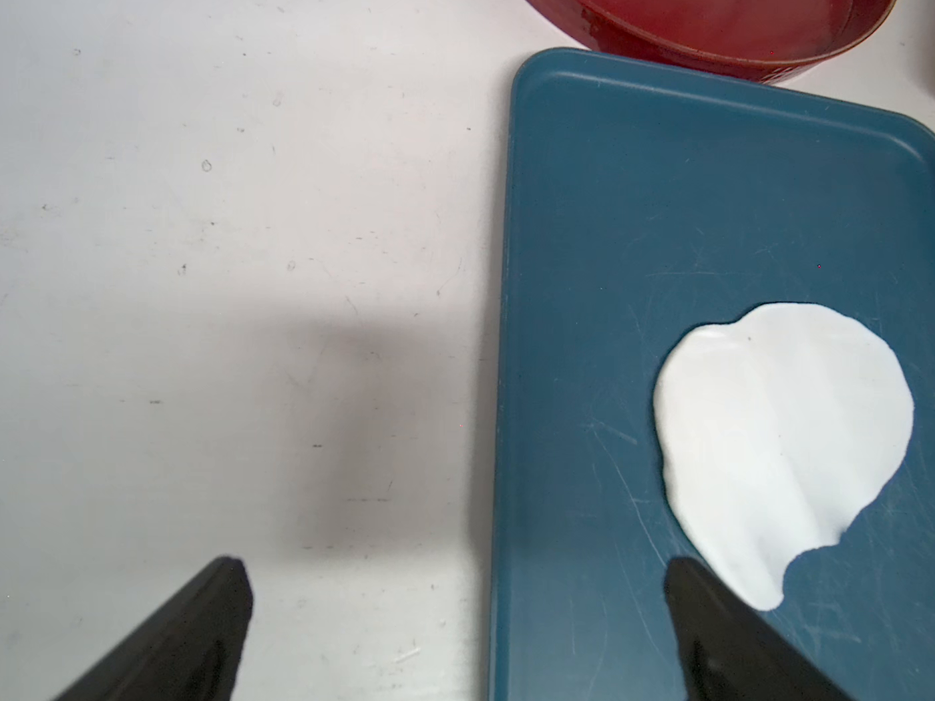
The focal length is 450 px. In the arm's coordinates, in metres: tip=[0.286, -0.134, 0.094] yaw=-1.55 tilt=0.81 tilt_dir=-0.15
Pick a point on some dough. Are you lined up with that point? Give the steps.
Dough: at (785, 440)
Spot straight below the gripper: (423, 533)
Error right in the picture ~ 0.157 m
Error up in the picture ~ 0.033 m
Picture right, in the arm's axes = (cos(yaw), sin(yaw)) = (cos(-1.55), sin(-1.55)) = (0.021, -1.000)
Picture up, in the arm's axes = (-sin(yaw), cos(yaw)) = (1.000, 0.021)
Move = error right * picture right + error up * picture up = 0.157 * (0.021, -1.000) + 0.033 * (1.000, 0.021) = (0.036, -0.156) m
Target = tip + move = (0.286, -0.134) + (0.036, -0.156) = (0.322, -0.290) m
Distance to move = sqrt(0.036**2 + (-0.156)**2) = 0.160 m
Lined up (within 0.02 m)? 0.160 >= 0.02, so no
